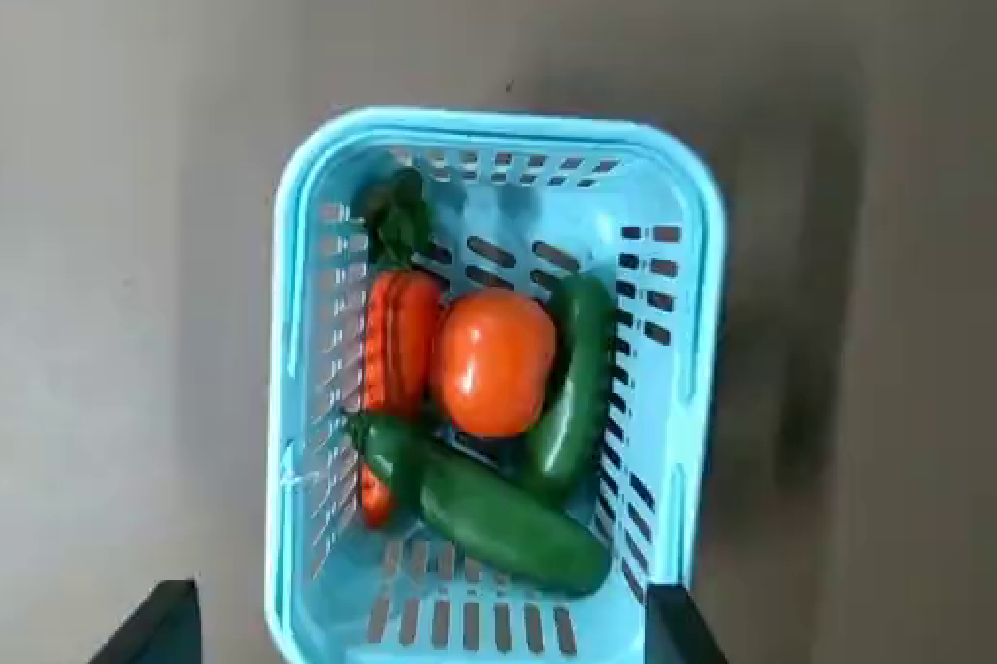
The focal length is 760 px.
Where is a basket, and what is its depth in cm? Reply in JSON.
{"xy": [382, 616], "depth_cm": 40.7}
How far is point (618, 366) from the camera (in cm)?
45.4
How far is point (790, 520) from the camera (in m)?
0.51
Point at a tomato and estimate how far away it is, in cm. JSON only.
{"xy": [495, 340], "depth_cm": 42.1}
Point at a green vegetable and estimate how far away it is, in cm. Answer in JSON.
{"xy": [499, 526], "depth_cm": 42.9}
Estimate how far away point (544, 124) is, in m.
0.33
